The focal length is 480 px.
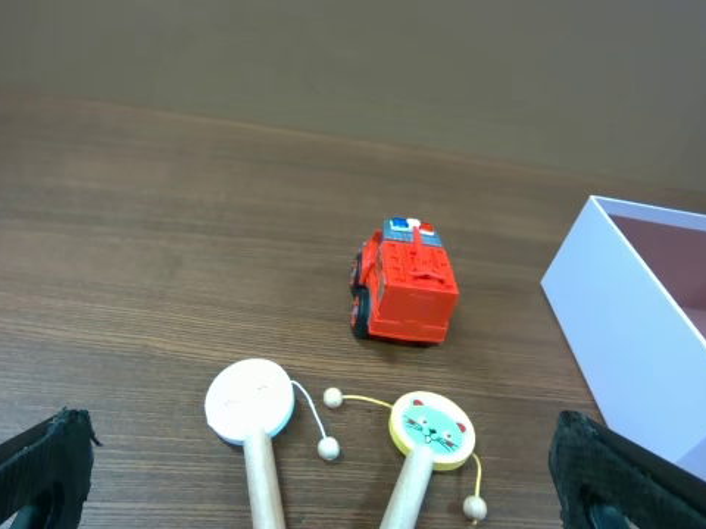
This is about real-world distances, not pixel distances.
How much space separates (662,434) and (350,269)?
0.766 ft

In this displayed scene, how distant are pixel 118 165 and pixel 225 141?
125 mm

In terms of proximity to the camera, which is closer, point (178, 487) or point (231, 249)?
point (178, 487)

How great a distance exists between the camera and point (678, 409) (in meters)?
0.27

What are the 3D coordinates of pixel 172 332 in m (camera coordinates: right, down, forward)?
(-0.120, 0.045, 0.309)

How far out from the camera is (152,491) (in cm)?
22.9

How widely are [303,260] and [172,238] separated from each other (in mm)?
109

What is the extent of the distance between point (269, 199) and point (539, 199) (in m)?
0.32

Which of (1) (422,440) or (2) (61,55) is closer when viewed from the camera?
(1) (422,440)

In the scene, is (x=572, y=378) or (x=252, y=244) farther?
(x=252, y=244)

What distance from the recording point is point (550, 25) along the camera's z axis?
1.808ft

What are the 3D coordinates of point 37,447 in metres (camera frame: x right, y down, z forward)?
(-0.052, 0.030, 0.074)

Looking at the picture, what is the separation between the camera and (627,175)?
0.67 metres

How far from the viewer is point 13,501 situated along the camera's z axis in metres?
0.07

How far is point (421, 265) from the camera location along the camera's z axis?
30.6cm

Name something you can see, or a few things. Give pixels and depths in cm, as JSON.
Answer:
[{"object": "red toy truck", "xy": [408, 281], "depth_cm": 29.3}]

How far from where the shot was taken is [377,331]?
0.31m

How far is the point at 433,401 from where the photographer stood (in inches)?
11.75
